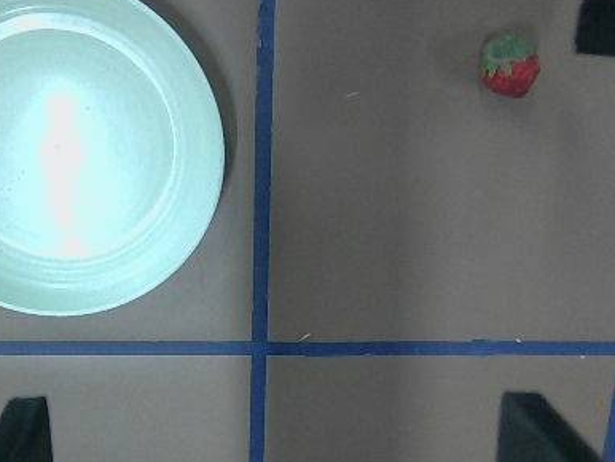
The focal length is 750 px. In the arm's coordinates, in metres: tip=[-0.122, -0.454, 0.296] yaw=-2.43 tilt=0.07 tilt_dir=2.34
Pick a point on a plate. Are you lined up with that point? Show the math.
Plate: pixel (50, 142)
Where the gripper would land: (247, 156)
Gap right in the image ~ -0.116 m
Gap up in the image ~ 0.012 m
Image right, in the arm's axes = (cos(yaw), sin(yaw)) = (cos(-2.43), sin(-2.43)) = (-0.757, -0.653)
Image up, in the arm's axes = (-sin(yaw), cos(yaw)) = (0.653, -0.757)
Move = gap right * image right + gap up * image up = -0.116 * (-0.757, -0.653) + 0.012 * (0.653, -0.757) = (0.096, 0.067) m
Goal = tip + move = (-0.122, -0.454) + (0.096, 0.067) = (-0.026, -0.387) m
Distance to move = sqrt(0.096**2 + 0.067**2) = 0.117 m
Lined up (within 0.02 m)? 0.117 >= 0.02, so no
